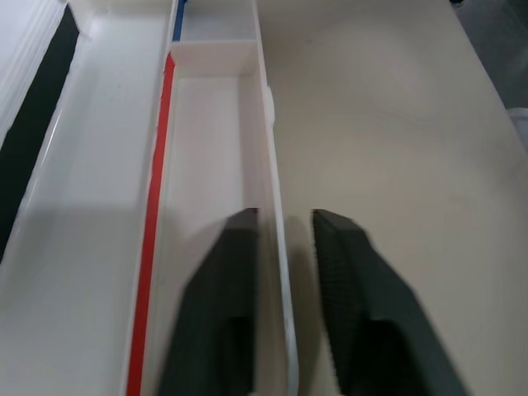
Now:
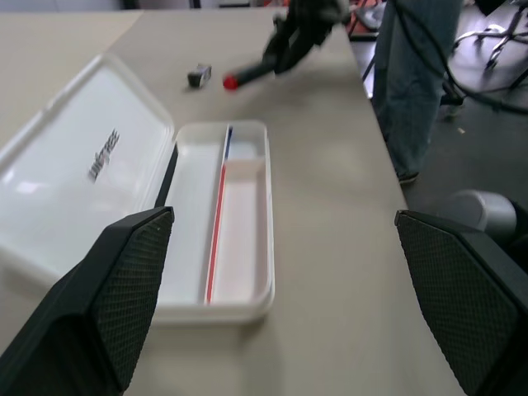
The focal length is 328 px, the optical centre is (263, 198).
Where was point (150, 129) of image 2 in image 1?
out of view
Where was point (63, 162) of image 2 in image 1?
out of view
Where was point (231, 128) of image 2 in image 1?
out of view
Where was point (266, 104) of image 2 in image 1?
out of view
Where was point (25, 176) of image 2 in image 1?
out of view
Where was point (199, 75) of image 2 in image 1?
out of view
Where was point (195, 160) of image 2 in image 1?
[115, 47]
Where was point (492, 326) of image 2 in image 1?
on the gripper
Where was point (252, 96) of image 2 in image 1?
out of view
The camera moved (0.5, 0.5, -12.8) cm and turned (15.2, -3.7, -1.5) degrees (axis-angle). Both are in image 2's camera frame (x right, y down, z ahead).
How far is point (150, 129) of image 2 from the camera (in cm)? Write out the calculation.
In image 1: out of view, so can't triangulate
Depth by eye ≈ 28.5 cm
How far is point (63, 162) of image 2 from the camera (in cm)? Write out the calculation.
In image 1: out of view, so can't triangulate
Depth by eye ≈ 18.9 cm
